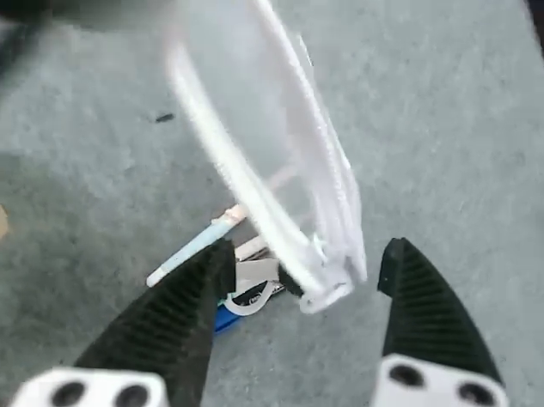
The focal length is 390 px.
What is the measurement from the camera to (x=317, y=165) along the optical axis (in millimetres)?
141

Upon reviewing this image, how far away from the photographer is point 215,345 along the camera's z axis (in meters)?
0.289

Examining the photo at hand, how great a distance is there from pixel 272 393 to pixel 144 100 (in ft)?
0.783

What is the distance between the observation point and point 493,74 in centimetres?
38.8

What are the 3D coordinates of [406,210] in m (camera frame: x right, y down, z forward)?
(0.118, 0.006, 0.346)

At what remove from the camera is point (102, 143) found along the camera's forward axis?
0.881ft

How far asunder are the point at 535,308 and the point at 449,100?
0.731 ft

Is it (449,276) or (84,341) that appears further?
(449,276)

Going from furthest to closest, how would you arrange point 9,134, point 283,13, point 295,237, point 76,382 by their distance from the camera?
point 283,13 > point 9,134 > point 295,237 > point 76,382

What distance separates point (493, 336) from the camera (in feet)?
1.215

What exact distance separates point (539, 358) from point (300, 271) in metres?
0.377

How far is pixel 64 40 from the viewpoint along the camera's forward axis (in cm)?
26.5

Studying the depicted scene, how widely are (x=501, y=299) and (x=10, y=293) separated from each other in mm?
406

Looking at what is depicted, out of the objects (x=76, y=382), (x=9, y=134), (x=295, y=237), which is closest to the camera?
(x=76, y=382)

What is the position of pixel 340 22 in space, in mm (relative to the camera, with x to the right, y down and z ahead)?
(59, -157, 338)

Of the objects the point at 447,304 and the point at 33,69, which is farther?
the point at 33,69

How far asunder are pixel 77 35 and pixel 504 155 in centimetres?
38.7

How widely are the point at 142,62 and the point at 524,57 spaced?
0.376 meters

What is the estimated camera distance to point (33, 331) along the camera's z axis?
0.821 ft

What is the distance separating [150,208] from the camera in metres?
0.276

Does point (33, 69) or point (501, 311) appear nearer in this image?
point (33, 69)

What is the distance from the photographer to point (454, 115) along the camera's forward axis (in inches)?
14.55

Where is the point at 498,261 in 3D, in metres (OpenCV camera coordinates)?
(0.216, 0.055, 0.376)
